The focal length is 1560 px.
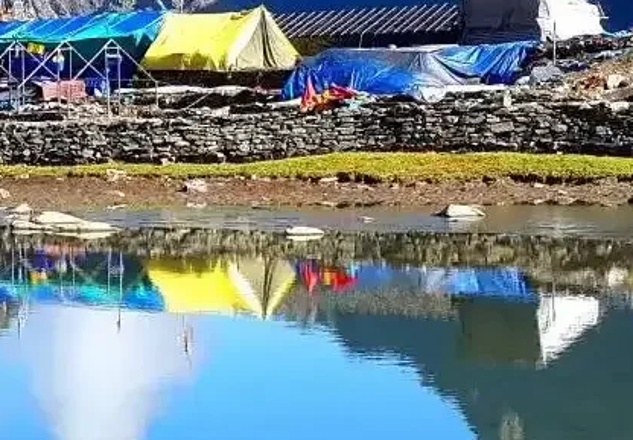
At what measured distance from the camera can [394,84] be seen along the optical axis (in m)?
45.7

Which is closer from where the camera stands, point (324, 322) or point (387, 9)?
point (324, 322)

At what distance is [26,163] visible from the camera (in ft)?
130

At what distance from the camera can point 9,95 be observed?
49.9m

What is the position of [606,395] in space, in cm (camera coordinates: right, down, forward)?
(265, 160, 1441)

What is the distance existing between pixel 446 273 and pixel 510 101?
17.1 m

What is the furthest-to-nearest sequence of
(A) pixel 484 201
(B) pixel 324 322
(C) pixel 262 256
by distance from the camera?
(A) pixel 484 201 → (C) pixel 262 256 → (B) pixel 324 322

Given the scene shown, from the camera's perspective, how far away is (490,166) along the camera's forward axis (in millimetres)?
34753

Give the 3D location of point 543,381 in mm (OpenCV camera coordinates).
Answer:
(2163, 1533, 14970)

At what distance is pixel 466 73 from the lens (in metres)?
47.4

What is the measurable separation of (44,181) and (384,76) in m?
13.1

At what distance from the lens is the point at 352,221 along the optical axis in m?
29.4

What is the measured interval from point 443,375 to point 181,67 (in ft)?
133

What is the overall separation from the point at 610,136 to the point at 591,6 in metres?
26.4

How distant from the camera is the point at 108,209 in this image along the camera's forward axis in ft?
107

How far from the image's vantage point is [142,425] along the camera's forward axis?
13510 millimetres

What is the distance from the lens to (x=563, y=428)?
43.2 feet

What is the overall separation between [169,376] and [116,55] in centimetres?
4251

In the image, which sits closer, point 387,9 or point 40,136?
point 40,136

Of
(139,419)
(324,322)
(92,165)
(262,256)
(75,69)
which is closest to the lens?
(139,419)

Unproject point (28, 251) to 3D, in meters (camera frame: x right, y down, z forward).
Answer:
(-4.77, 0.53, 25.71)

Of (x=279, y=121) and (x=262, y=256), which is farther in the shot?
(x=279, y=121)

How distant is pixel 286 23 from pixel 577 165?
37.2m
